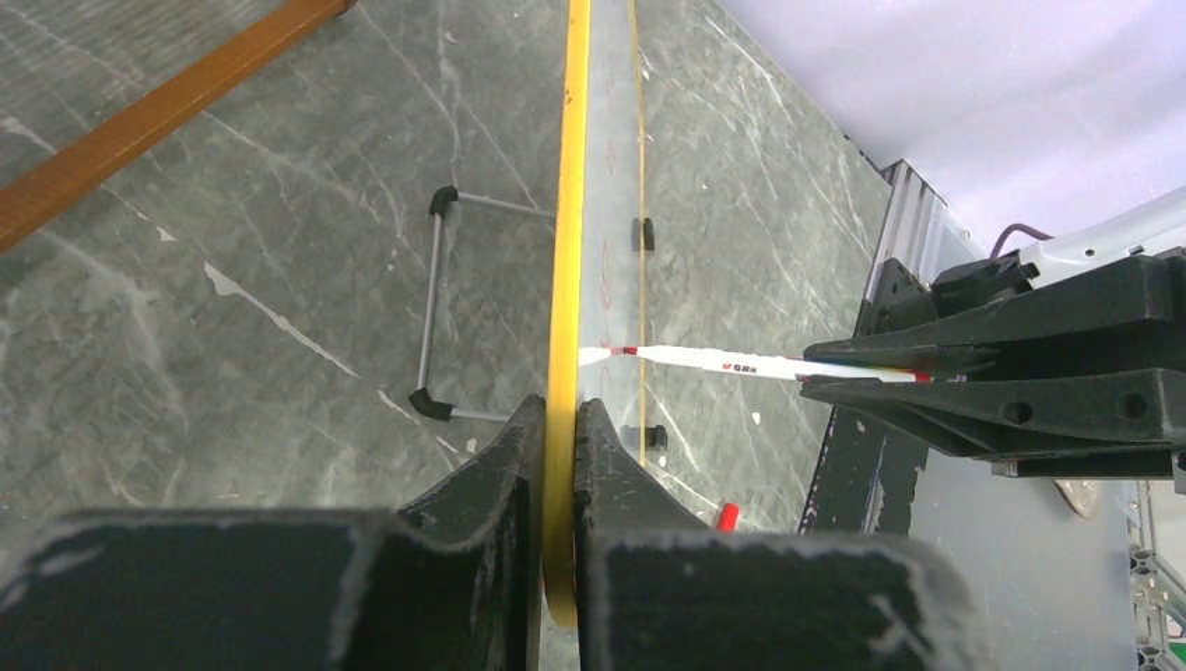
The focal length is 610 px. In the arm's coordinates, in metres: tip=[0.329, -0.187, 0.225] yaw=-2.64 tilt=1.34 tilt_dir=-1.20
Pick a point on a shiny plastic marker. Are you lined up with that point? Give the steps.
Shiny plastic marker: at (709, 359)
Spot straight below the gripper: (382, 513)
Offset right in the picture ≈ 0.100 m
Offset up in the picture ≈ 0.056 m
Picture right, in the arm's axes = (cos(yaw), sin(yaw)) = (cos(-2.64), sin(-2.64)) = (-0.877, -0.481)
Picture up, in the arm's axes = (-sin(yaw), cos(yaw)) = (0.481, -0.877)
Move = offset right × picture right + offset up × picture up = 0.100 × (-0.877, -0.481) + 0.056 × (0.481, -0.877) = (-0.061, -0.097) m
Target = tip + move = (0.329, -0.187) + (-0.061, -0.097) = (0.268, -0.284) m
Distance to move = √((-0.061)² + (-0.097)²) = 0.115 m
Lined up (within 0.02 m)? 0.115 ≥ 0.02, so no
